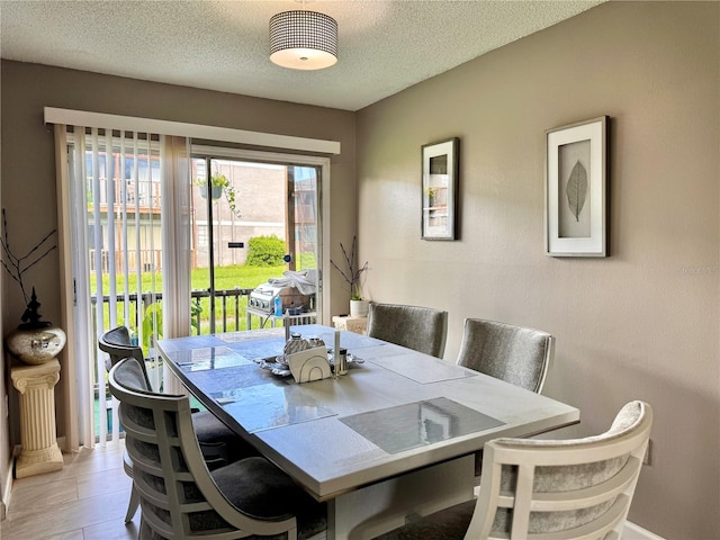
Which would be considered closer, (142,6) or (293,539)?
(293,539)

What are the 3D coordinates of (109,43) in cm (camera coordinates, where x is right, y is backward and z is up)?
(-140, -276, 127)

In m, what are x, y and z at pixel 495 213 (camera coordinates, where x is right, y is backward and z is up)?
(0.81, -2.95, 0.34)

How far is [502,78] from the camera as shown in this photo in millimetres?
2875

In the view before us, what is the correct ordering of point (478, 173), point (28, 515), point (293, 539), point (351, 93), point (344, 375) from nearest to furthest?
1. point (293, 539)
2. point (344, 375)
3. point (28, 515)
4. point (478, 173)
5. point (351, 93)

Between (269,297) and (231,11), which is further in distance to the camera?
(269,297)

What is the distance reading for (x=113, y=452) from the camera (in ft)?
10.4

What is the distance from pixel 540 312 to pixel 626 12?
1.48 metres

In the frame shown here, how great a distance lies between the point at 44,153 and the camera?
3.13m

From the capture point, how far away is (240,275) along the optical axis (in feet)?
12.9

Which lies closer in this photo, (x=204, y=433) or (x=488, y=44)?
(x=204, y=433)

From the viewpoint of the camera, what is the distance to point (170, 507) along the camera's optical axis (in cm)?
134

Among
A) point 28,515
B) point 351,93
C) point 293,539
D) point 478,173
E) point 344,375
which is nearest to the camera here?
point 293,539

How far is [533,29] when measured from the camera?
2.62 m

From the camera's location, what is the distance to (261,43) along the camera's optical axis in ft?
9.04

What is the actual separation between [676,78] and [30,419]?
373 centimetres

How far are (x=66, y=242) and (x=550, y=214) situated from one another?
2.92 m

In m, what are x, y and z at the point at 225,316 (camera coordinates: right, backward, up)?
(-1.07, -3.93, -0.37)

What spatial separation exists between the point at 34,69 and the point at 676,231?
3.69m

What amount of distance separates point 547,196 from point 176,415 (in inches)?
83.4

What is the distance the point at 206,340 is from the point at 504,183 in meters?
1.91

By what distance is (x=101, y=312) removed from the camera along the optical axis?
327cm

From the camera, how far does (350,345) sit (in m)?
2.61
